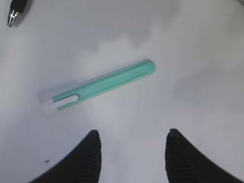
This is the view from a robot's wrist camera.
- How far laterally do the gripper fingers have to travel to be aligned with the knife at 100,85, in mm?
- 33 millimeters left, more or less.
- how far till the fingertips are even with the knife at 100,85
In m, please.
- Close to 0.109 meters.
